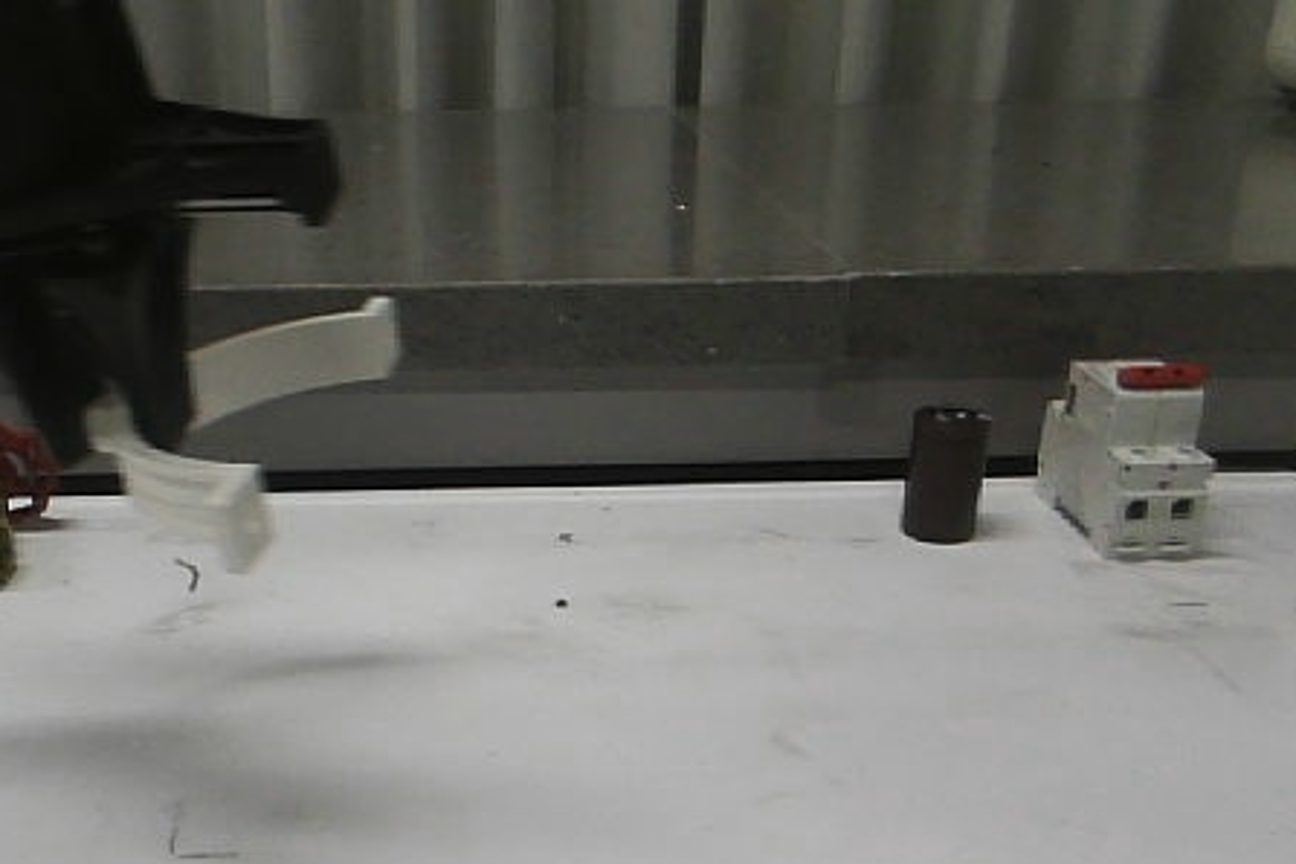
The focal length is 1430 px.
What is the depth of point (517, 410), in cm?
65.6
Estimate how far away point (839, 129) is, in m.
1.217
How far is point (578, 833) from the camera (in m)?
0.410
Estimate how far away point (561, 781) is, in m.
0.437
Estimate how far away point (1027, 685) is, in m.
0.489
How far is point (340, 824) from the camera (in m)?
0.418
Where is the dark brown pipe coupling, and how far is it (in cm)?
(949, 445), 57.4 cm
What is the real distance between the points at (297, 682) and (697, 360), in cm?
24.3
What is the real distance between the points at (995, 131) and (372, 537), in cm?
86.8
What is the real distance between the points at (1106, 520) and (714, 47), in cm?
76.3
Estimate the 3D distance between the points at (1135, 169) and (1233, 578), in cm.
81.3
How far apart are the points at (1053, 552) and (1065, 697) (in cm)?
12.9
